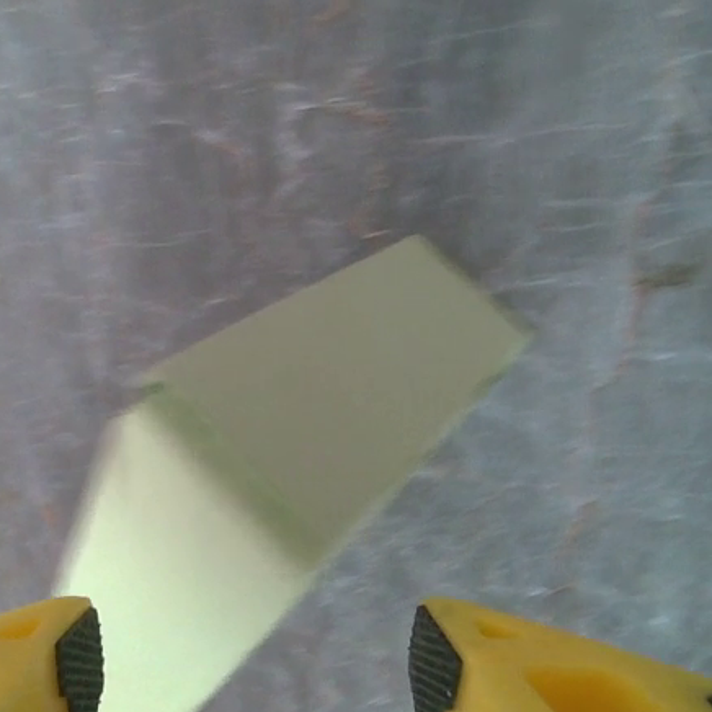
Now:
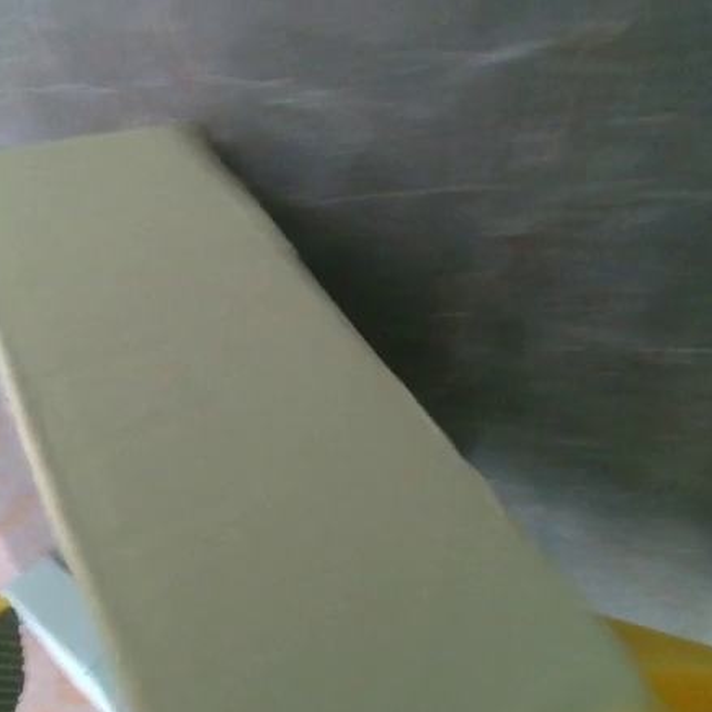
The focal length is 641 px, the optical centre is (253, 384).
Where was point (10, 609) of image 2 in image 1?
on the gripper
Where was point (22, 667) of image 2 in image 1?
on the gripper
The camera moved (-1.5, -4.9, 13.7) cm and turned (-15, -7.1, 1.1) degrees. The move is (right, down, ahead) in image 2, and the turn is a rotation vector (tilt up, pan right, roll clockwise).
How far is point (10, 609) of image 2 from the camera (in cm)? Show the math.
Same point in image 1: it moves with the camera, so can't triangulate
Estimated depth ~ 9.1 cm
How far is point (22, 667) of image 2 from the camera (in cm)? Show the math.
Same point in image 1: it moves with the camera, so can't triangulate
Estimated depth ~ 9.4 cm
